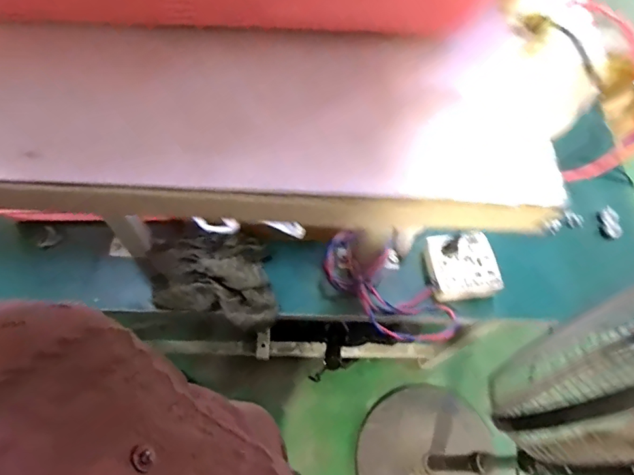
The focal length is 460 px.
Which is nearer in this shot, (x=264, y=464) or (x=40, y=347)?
(x=40, y=347)

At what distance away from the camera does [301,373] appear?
1.196 m

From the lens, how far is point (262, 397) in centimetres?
118.9

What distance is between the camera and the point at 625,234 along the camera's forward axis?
0.710 m

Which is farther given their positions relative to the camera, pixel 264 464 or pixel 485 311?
pixel 485 311

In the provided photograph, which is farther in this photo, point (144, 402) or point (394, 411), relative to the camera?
point (394, 411)

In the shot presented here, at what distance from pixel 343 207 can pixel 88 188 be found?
0.093m

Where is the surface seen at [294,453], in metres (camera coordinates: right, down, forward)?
(-0.055, 0.532, 1.134)

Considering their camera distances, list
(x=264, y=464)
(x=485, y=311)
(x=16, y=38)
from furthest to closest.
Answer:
(x=485, y=311) > (x=264, y=464) > (x=16, y=38)

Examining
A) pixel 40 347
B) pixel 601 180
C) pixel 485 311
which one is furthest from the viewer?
pixel 601 180

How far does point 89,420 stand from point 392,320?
0.486 metres

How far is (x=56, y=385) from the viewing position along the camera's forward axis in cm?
21.2

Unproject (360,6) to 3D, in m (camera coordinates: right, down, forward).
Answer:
(0.018, -0.096, 0.191)

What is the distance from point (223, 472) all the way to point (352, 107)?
19.4cm

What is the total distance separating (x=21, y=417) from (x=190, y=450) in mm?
84

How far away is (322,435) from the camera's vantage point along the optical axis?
1160 mm

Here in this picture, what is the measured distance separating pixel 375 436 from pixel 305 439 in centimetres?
19.6

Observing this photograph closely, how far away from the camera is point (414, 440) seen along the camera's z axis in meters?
1.202

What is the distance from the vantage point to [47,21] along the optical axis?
192 mm

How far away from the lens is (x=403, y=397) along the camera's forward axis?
124.0cm

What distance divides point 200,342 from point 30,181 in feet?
3.394

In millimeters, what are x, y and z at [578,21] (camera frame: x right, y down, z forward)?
(170, -141, 305)

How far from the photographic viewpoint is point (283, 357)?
4.010 ft
